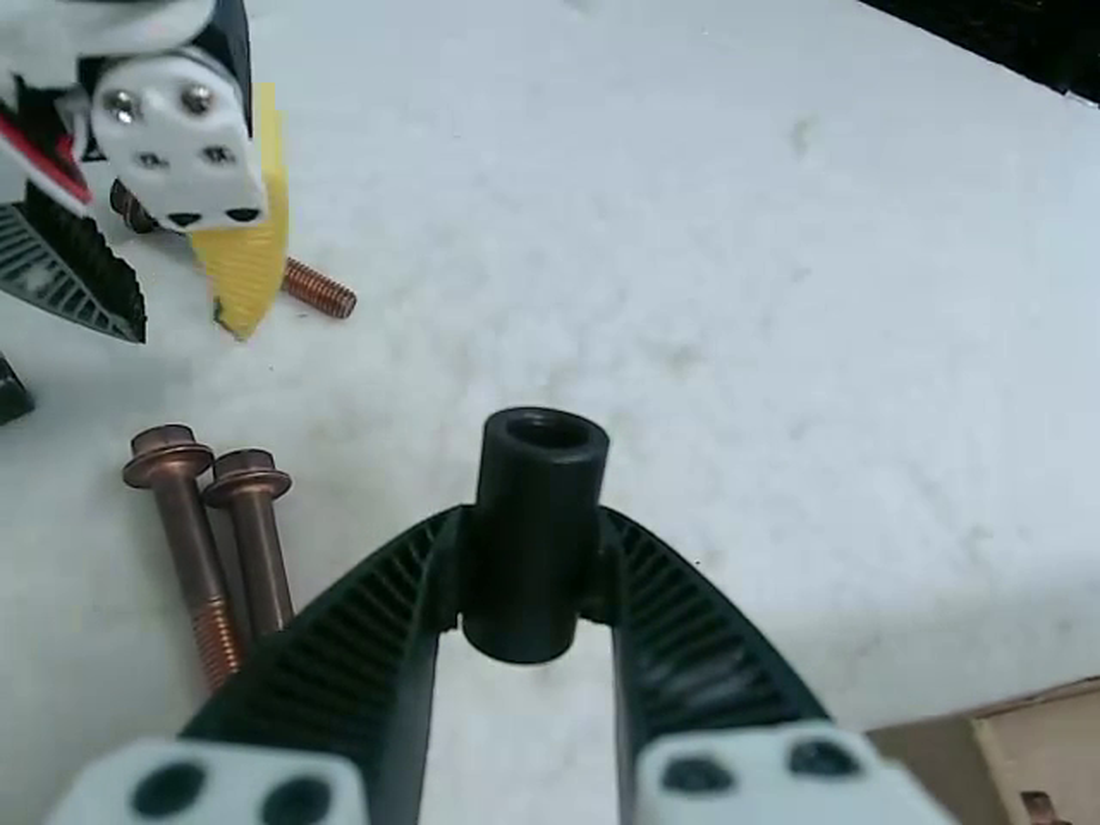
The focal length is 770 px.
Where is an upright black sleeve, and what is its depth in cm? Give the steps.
Pixel: (537, 518)
Endpoints: (510, 661), (555, 409)
Apparent size = √((555 − 510)² + (661 − 409)²) = 256 px
Physical size ≈ 4.2 cm
Distance from the camera = focal length × physical size / apparent size = 770 × 4.2 / 256 = 12.6 cm
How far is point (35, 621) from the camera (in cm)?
18.1
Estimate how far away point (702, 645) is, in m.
0.10
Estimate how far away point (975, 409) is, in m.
0.27
